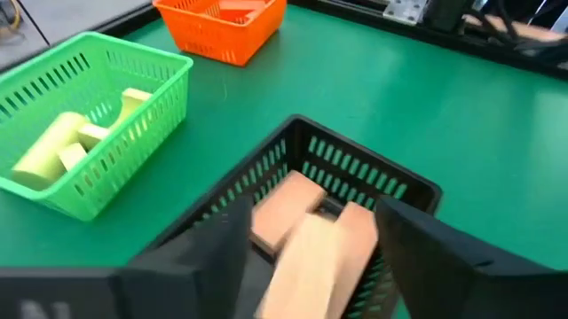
| forward reach from the jaw tips to the block @ (320,257) | 1.1 inches |
| wrist-cam gripper alignment to the block @ (320,257) | right: 0.3 inches and down: 1.7 inches |
